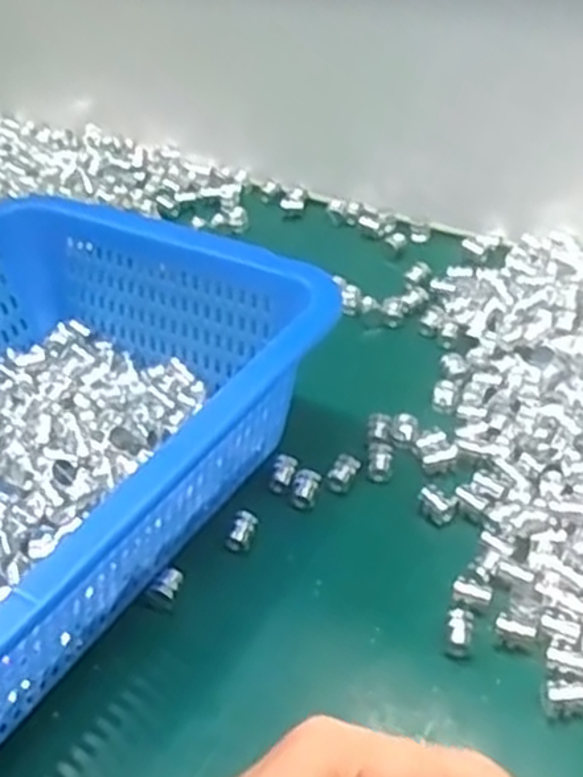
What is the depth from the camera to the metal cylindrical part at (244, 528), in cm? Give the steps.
Edges: (249, 511), (234, 552)
Actual span parallel to the image plane ≈ 2.1 cm
Apparent span = √((249 - 234)² + (552 - 511)²) = 44 px
Focal length ≈ 980 px
Depth = focal length · actual span / apparent span = 980 · 2.1 / 44 = 46.8 cm
